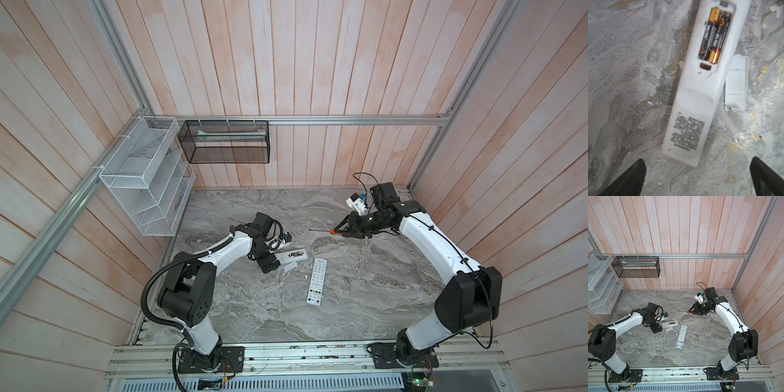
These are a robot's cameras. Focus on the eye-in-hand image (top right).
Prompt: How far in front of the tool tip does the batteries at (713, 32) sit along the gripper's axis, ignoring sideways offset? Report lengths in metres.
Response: 0.067 metres

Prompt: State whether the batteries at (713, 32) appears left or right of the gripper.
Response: right

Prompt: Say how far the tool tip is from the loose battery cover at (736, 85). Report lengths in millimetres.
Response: 92 millimetres

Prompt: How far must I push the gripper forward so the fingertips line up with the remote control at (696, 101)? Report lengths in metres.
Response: 0.047 metres

